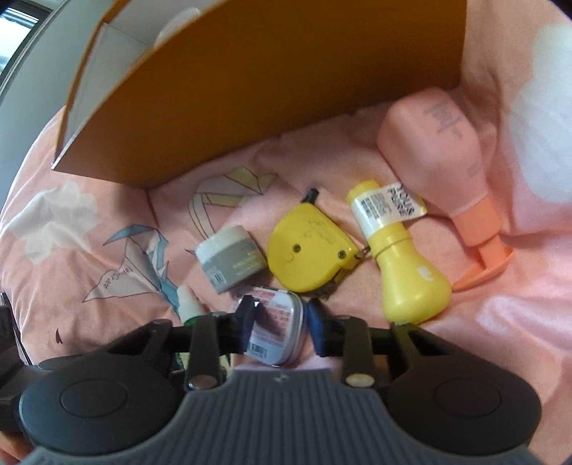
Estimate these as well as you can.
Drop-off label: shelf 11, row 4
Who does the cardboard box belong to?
I can't tell from the photo who owns the box.

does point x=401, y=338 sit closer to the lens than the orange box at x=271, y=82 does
yep

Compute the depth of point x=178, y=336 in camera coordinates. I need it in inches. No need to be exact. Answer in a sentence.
The z-distance from the camera to point x=178, y=336 is 3 inches.

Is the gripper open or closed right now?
It looks partly open, with a gap between its two dark fingers.

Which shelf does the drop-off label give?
Shelf 11

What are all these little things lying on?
They are lying on a wrinkled pink fabric with a printed pattern.

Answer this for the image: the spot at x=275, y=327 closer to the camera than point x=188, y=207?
yep

